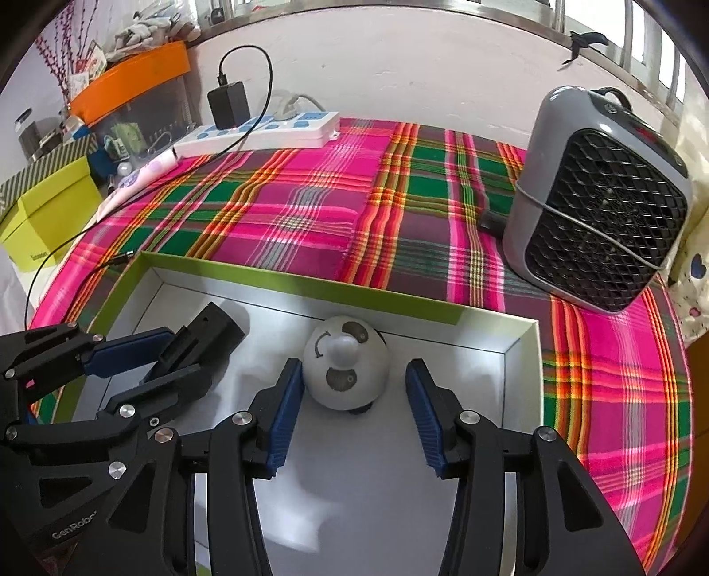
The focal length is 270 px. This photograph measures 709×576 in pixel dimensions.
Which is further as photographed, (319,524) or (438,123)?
(438,123)

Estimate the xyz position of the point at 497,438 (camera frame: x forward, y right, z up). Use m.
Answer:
(0.065, 0.043, -0.042)

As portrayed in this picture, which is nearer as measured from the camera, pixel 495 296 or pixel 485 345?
pixel 485 345

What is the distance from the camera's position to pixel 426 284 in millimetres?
162

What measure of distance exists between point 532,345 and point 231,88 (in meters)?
0.408

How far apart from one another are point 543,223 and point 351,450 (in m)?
0.150

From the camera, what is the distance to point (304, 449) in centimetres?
11.0

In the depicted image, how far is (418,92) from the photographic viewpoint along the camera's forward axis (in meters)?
0.328

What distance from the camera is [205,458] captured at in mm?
62

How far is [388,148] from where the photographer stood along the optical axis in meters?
0.276

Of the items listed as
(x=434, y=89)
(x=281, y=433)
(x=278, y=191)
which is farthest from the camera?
(x=434, y=89)

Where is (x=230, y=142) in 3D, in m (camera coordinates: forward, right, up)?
(0.289, -0.160, 0.203)

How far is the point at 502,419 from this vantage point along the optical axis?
0.110 m

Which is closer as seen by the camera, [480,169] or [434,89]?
[480,169]

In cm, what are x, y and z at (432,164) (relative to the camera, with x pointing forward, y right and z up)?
(25.3, 8.3, 13.9)

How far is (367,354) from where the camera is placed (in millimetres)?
116

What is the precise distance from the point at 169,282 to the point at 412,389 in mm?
177

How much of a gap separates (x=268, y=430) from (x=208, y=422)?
6.9 cm

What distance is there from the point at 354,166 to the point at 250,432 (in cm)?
24.8

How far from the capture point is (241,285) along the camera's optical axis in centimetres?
14.0

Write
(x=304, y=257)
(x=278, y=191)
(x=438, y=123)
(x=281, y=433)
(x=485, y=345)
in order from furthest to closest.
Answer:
(x=438, y=123) → (x=278, y=191) → (x=304, y=257) → (x=485, y=345) → (x=281, y=433)

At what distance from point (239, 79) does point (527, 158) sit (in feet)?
1.686

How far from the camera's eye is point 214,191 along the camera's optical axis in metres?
0.241
